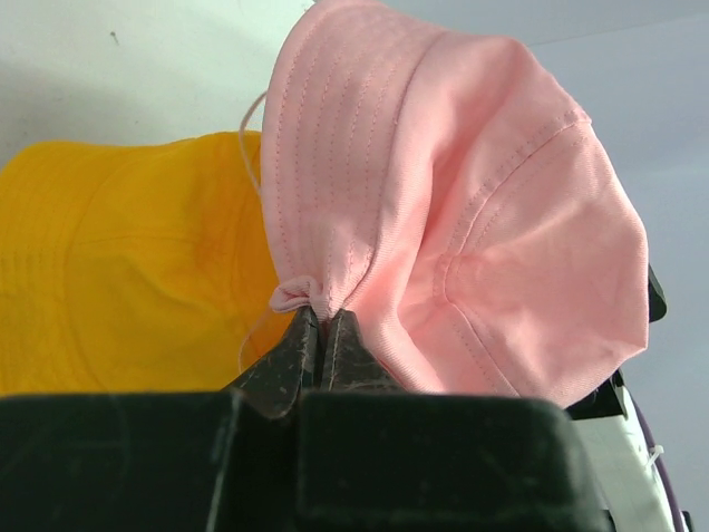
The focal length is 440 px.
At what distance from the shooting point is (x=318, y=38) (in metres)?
0.160

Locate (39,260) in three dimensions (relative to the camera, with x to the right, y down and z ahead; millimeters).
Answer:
(-153, -3, 208)

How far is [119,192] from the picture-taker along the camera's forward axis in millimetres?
214

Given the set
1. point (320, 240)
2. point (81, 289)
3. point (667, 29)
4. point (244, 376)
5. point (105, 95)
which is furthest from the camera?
point (667, 29)

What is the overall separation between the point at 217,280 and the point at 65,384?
0.091 meters

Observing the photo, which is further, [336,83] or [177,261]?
[177,261]

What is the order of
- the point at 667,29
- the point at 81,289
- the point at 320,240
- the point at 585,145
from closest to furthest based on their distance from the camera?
the point at 320,240 → the point at 585,145 → the point at 81,289 → the point at 667,29

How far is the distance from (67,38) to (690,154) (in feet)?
2.765

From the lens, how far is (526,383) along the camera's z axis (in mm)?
188

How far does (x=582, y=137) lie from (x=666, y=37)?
747mm

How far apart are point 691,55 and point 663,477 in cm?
65.0

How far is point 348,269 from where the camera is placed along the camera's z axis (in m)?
0.144

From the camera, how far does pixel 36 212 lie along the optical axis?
8.45 inches

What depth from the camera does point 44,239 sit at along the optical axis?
21.0 cm

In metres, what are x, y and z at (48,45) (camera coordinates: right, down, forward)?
(-0.220, -0.159, 0.309)

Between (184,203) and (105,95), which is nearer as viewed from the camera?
(184,203)

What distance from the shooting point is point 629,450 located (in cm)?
40.5

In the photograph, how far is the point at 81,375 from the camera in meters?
0.203

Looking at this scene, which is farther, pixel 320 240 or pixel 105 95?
pixel 105 95

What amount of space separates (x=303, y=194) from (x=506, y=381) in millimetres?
117

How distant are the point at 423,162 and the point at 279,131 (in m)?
0.054

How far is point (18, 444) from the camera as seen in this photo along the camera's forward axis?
0.032 m

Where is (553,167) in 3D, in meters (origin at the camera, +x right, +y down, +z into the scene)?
(0.084, -0.041, 0.185)
